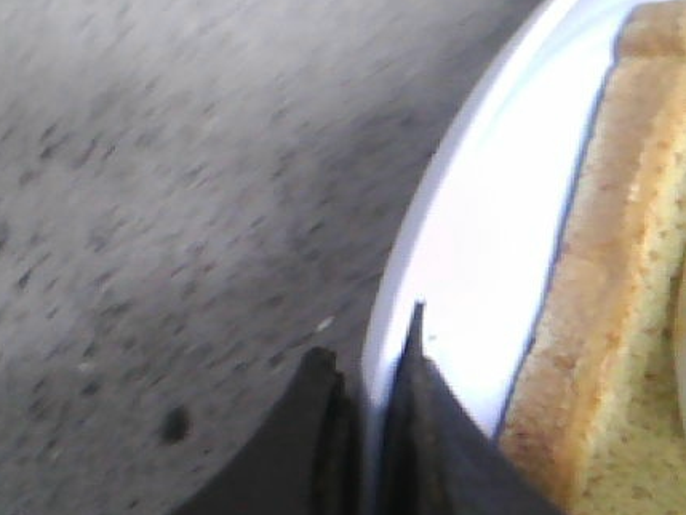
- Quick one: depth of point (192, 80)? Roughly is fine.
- 18cm.
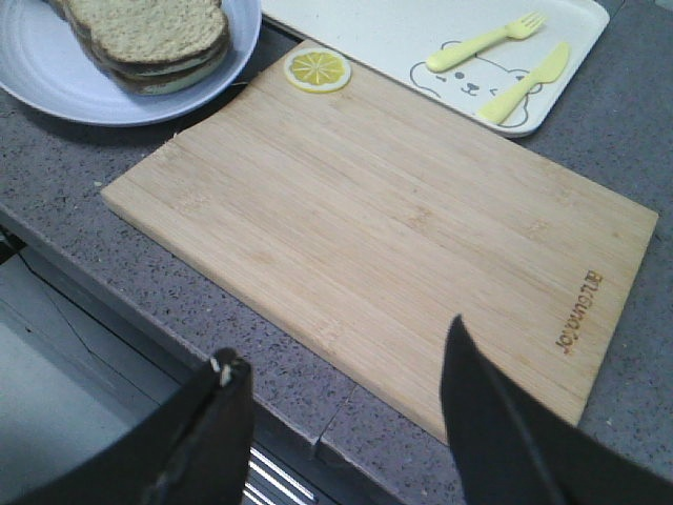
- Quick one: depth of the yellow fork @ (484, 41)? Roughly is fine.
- 51cm.
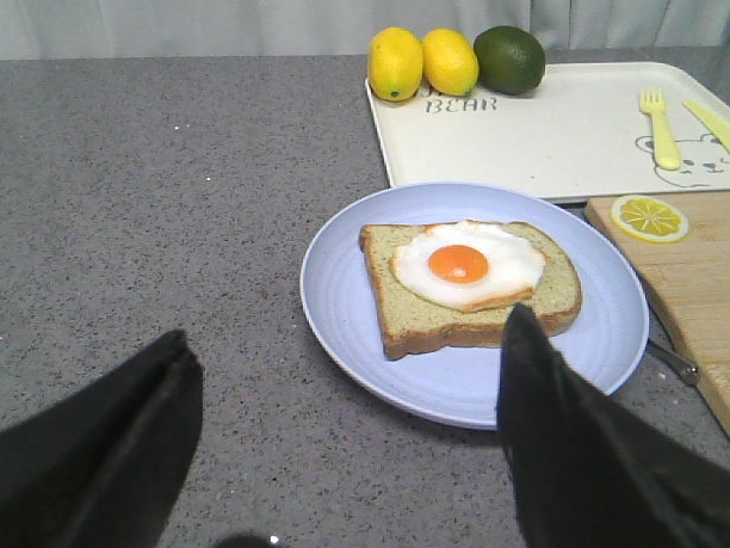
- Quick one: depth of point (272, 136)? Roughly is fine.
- 58cm.
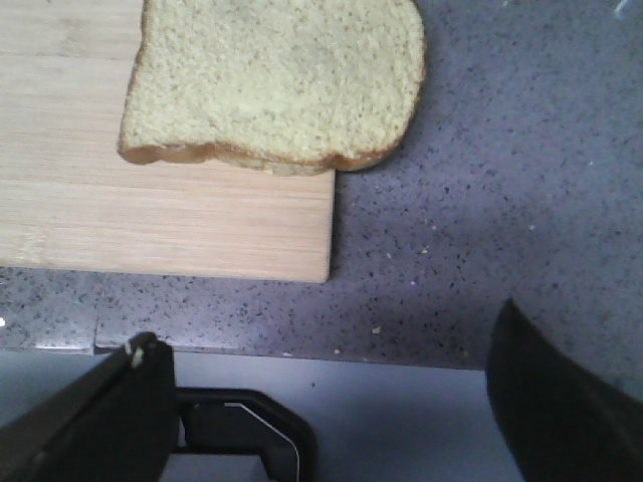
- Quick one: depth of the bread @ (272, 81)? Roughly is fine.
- 24cm.
